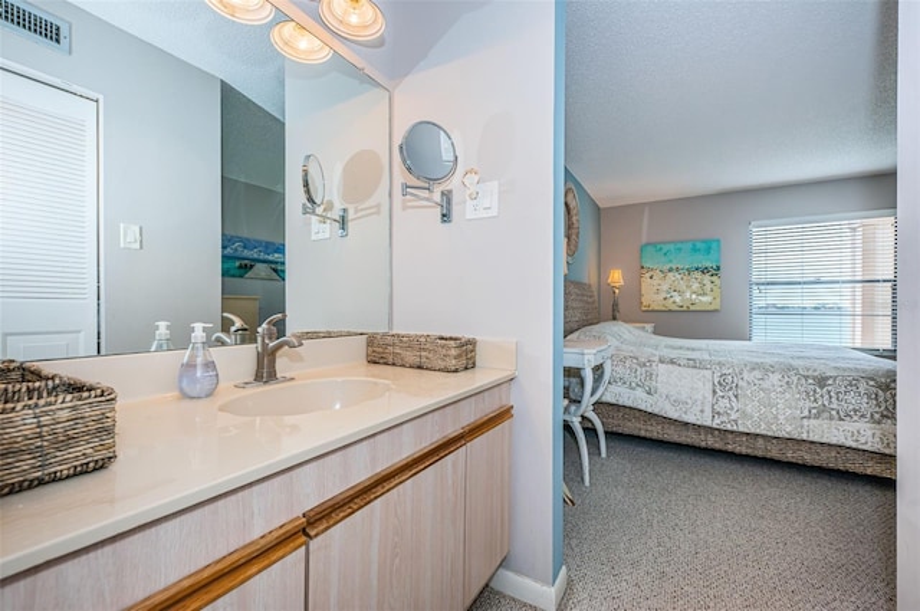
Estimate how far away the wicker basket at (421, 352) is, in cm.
143.9
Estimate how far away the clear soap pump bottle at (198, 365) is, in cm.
101.0
